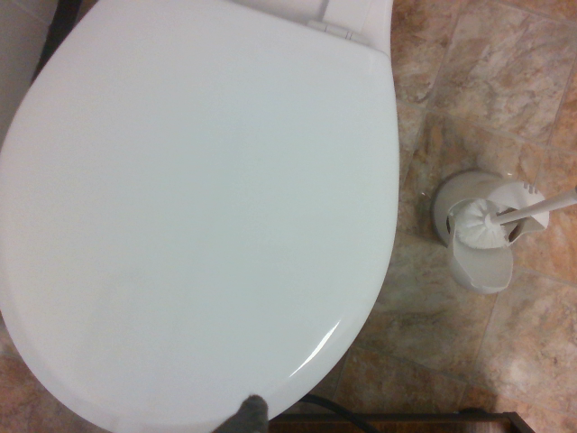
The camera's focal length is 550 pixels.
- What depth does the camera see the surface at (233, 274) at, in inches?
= 23
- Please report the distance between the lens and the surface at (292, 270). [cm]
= 58
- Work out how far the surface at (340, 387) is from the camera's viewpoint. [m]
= 1.16
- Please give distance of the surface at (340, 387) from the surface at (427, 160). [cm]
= 51
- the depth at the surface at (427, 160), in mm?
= 1132
